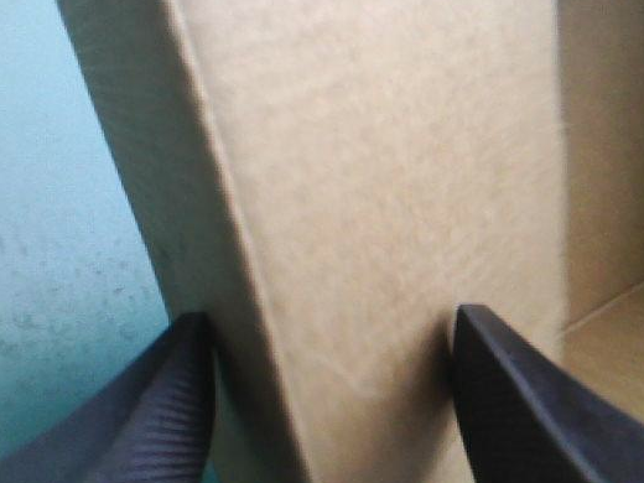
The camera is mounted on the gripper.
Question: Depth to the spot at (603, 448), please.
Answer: 7.3 cm

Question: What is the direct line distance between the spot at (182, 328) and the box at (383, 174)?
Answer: 4.3 cm

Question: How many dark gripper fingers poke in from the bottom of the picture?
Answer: There are two dark gripper fingers.

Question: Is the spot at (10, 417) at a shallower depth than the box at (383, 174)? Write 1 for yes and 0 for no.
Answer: 0

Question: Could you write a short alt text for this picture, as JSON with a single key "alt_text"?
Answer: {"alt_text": "Blurry close-up of dark gripper fingers at a tan, cardboard-like object, with a speckled blue surface to the left"}

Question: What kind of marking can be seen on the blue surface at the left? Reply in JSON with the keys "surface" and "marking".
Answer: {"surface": "blue surface at the left", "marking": "small dark speckles"}

